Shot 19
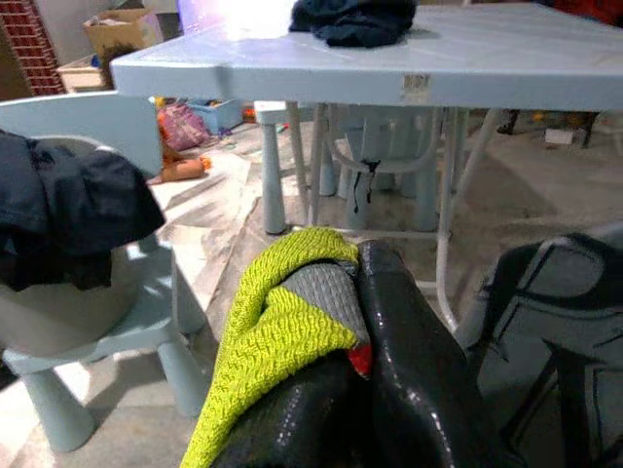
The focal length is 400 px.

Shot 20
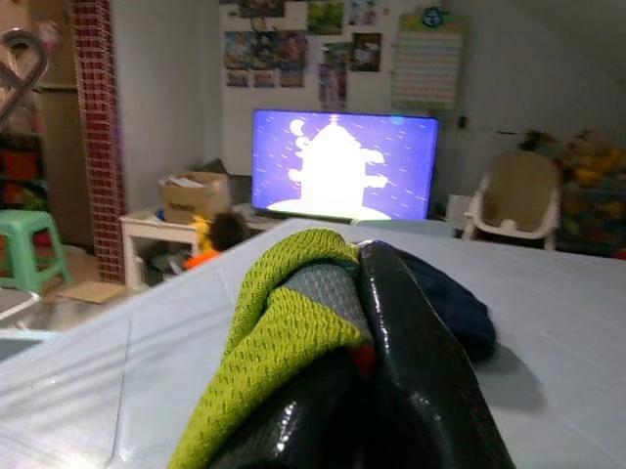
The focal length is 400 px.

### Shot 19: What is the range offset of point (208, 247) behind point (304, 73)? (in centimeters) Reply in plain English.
Point (208, 247) sits 95.2 centimetres further back.

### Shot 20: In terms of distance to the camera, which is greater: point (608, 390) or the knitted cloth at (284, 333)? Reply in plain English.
I think point (608, 390).

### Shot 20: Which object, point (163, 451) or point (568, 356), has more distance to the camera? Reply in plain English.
That's point (568, 356).

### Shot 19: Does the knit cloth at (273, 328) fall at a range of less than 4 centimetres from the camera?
No.

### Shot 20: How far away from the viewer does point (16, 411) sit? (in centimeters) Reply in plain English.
Depth: 28.4 centimetres.

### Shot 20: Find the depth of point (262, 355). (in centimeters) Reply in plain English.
It's roughly 5.8 centimetres from the lens.

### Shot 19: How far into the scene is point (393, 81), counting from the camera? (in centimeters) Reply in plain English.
Its depth is about 44.9 centimetres.

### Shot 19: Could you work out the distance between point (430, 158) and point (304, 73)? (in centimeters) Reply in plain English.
It comes to 59.4 centimetres.

